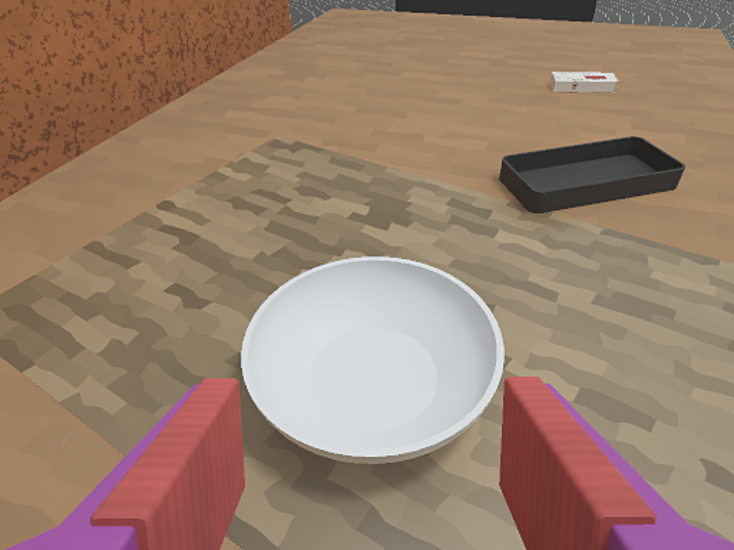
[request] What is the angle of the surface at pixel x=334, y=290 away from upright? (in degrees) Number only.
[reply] 38
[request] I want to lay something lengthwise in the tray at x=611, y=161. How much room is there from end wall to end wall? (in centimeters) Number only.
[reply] 14
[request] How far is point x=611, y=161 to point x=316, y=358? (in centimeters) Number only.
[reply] 36
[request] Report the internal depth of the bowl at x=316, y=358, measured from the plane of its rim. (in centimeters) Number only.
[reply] 3
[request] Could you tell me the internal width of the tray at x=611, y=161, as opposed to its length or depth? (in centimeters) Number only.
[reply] 6
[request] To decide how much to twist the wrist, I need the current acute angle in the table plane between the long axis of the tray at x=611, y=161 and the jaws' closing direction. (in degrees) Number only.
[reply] 14
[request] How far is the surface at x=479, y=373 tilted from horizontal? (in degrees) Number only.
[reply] 50
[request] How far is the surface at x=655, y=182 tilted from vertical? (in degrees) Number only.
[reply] 0
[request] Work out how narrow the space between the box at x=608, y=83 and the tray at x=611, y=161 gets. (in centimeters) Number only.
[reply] 17
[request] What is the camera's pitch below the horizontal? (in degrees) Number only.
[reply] 41
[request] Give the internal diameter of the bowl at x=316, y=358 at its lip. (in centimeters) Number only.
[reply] 13
